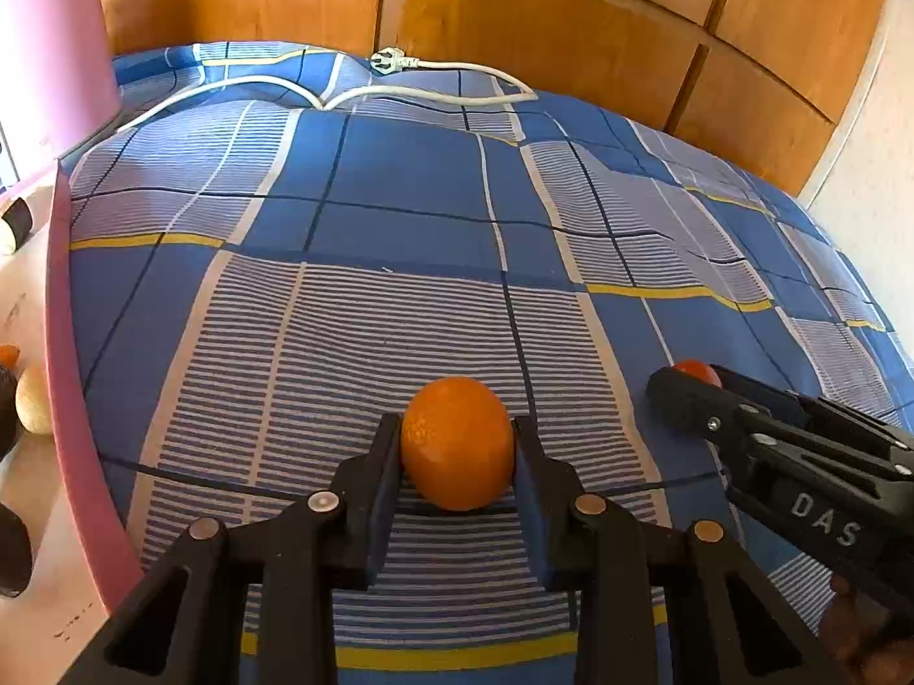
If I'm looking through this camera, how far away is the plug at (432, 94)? 24.7 cm
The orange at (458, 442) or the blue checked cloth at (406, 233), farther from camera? the blue checked cloth
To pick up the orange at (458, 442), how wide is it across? 3.2 cm
